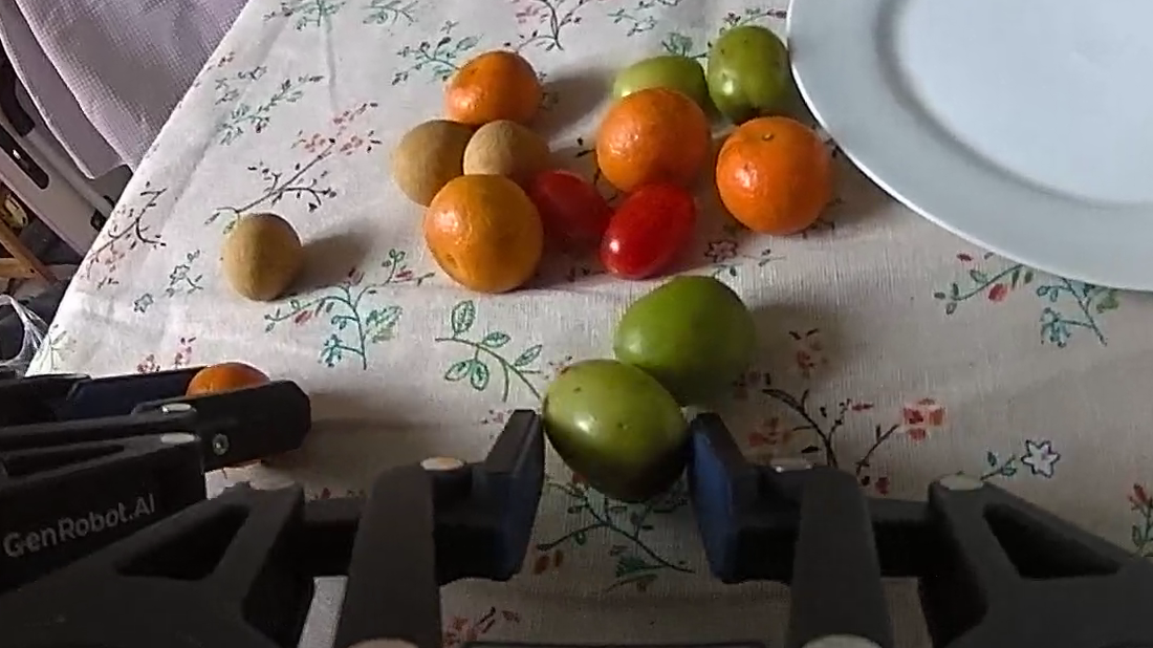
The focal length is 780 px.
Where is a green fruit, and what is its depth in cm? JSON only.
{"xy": [612, 424], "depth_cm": 13.8}
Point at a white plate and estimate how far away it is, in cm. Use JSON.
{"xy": [1054, 73], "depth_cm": 22.1}
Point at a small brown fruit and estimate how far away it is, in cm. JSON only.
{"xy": [263, 249], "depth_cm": 23.3}
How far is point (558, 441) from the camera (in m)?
0.143
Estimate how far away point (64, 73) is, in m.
0.535
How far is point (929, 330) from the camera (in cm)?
18.4
